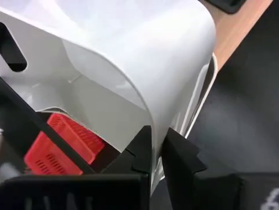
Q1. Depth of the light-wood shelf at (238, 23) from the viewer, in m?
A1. Approx. 0.221 meters.

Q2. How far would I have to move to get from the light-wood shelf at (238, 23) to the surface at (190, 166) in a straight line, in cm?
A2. Approx. 22.0 centimeters.

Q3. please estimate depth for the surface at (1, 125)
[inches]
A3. Approx. 20.5 inches.

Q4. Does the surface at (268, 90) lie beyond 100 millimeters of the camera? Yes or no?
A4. Yes.

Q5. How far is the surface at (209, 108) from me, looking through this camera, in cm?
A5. Approx. 29.5 centimeters.

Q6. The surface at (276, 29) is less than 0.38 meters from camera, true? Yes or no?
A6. Yes.

